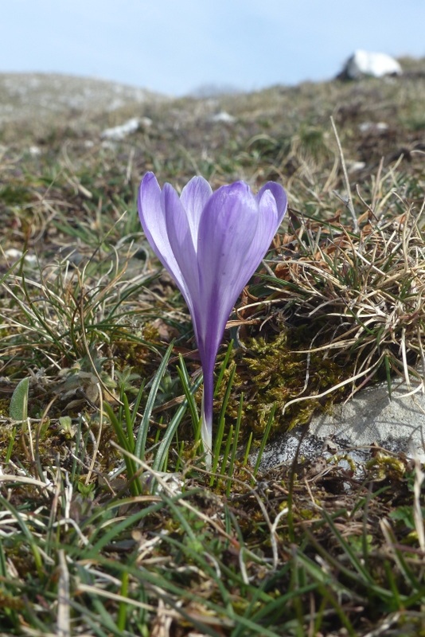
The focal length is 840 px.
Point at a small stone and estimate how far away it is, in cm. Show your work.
Position in the image: (369, 65)
Edge pixels: (343, 68), (399, 64)
Span in pixels = sqrt((399 - 343)**2 + (68 - 64)**2) = 56 px
True span ~ 32.0 cm
Depth = focal length * true span / span in pixels = 840 * 32.0 / 56 = 480.0 cm
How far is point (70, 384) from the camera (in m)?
0.879
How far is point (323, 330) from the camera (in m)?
0.880
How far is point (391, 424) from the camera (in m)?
0.820
